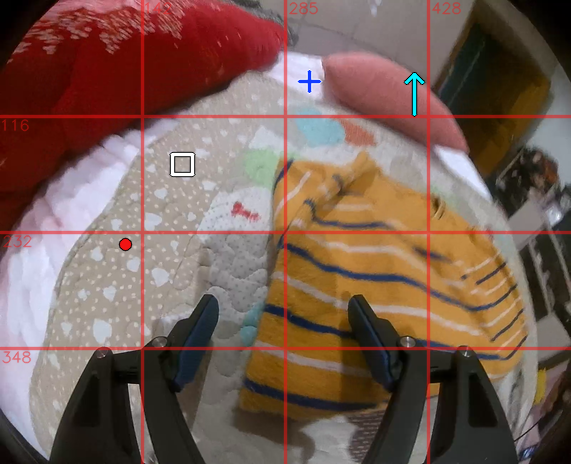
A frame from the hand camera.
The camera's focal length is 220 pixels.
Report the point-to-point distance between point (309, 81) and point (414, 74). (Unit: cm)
162.0
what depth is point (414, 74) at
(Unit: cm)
125.3
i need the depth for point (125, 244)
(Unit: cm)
13.7
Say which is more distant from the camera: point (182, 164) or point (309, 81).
point (309, 81)
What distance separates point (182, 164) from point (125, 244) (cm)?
9.8
